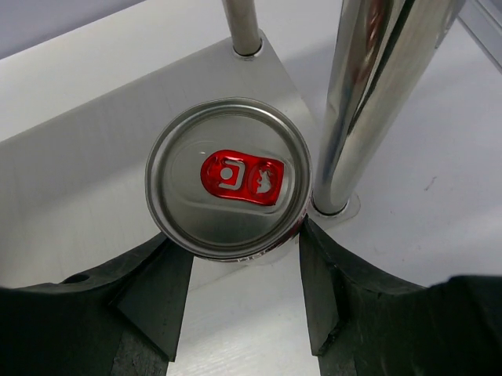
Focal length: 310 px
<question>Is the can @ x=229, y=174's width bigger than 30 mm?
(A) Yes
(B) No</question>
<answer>A</answer>
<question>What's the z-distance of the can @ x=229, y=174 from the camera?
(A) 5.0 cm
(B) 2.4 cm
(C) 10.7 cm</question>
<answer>C</answer>
